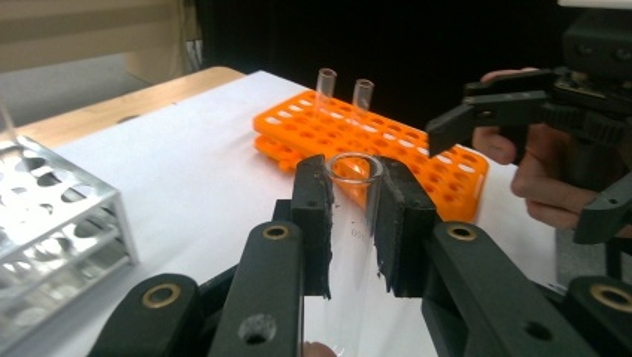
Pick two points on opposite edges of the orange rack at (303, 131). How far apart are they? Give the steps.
Actual size: about 24.6 cm
Edge pixels: (256, 117), (482, 187)
Size in pixels = sqrt((482 - 256)^2 + (187 - 117)^2) = 237 px
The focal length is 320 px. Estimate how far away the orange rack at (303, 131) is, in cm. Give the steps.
Distance from the camera = focal length * actual size / size in pixels = 320 * 24.6 / 237 = 33.2 cm
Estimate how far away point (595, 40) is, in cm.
17.0
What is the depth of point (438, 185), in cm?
30.8
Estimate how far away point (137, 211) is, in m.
0.292
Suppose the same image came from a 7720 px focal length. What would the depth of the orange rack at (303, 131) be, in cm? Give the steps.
Distance from the camera = focal length * actual size / size in pixels = 7720 * 24.6 / 237 = 801.3 cm
